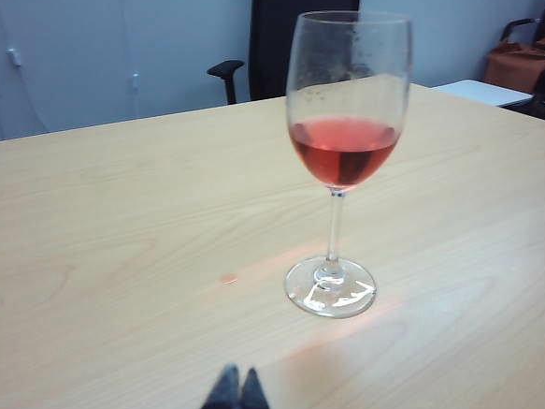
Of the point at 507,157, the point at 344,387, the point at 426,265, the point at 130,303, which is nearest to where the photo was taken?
the point at 344,387

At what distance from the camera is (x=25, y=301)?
34.2cm

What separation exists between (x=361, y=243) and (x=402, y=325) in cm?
10.9

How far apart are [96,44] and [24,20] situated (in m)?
0.261

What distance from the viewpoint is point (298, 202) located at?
48.6cm

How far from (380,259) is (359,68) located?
214mm

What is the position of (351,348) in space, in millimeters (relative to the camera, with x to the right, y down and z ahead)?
(56, 102, 296)

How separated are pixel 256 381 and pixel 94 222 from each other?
10.47 inches

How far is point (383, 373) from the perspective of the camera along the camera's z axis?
0.277 meters

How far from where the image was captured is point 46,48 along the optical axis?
1.699m

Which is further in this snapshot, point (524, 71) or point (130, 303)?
point (524, 71)

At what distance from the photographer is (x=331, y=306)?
0.333m

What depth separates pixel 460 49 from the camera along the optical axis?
102.84 inches

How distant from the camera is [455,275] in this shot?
36.7 cm

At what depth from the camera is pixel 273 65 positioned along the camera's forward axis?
193.4 centimetres

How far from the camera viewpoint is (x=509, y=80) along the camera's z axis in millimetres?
2638

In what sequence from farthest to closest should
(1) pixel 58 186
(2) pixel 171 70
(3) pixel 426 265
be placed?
1. (2) pixel 171 70
2. (1) pixel 58 186
3. (3) pixel 426 265

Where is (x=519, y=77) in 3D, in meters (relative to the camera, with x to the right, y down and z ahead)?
(1.497, -0.771, 2.570)

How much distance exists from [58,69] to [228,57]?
74.9cm

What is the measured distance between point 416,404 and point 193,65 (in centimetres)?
197.2

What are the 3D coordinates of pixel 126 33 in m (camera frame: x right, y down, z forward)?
(-0.609, -0.716, 1.817)

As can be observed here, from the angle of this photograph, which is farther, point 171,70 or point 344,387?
point 171,70

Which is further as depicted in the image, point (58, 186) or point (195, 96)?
point (195, 96)
